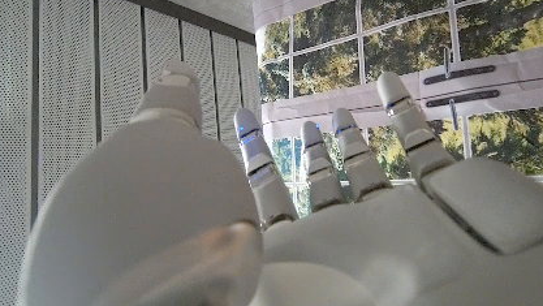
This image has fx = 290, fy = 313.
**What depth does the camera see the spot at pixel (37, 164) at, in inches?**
42.4 in

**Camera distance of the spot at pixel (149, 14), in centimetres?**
143.7 cm

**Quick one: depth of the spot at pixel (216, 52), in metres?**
1.709 m

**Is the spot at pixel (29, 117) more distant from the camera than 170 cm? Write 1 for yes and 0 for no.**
0

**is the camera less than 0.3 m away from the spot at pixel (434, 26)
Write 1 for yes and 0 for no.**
0

